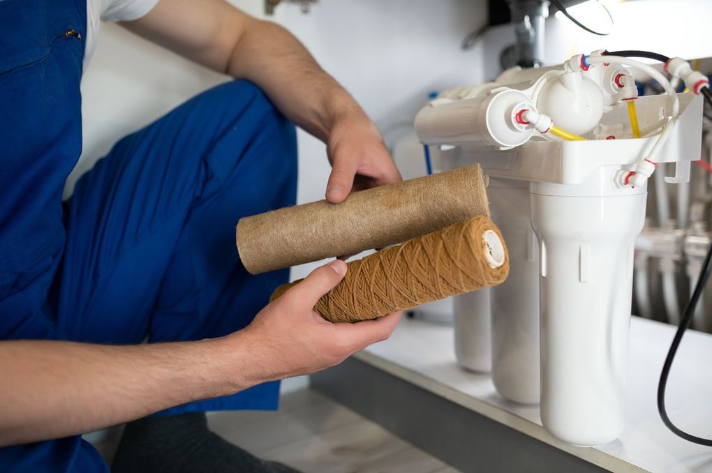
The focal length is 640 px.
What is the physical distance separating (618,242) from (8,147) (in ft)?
2.28

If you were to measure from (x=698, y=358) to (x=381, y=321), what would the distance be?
0.61 metres

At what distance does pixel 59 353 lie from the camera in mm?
598

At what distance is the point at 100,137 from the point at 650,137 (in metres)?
0.97

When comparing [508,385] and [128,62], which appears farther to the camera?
[128,62]

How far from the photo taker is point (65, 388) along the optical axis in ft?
1.92

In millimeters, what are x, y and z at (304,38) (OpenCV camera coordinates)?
(-110, -427, 1371)

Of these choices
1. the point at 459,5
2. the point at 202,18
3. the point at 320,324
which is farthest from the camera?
the point at 459,5

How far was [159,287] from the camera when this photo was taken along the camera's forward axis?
97 cm

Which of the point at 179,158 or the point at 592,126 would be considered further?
the point at 179,158

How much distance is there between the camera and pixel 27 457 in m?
0.62

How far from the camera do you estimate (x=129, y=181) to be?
3.13 ft

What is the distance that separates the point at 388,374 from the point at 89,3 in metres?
0.74

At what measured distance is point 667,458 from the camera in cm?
72

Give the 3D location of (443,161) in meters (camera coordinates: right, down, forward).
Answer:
(0.13, -0.11, 0.97)

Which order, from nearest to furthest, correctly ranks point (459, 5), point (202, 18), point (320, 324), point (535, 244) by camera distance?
point (320, 324)
point (535, 244)
point (202, 18)
point (459, 5)

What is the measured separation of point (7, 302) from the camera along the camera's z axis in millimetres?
741

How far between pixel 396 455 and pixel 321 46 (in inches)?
33.9

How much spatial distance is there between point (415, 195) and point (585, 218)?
0.59 ft

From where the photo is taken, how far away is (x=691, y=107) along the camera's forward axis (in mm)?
664

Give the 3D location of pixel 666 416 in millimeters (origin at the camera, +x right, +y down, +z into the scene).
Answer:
(356, 207, 730)

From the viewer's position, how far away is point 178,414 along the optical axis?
96cm
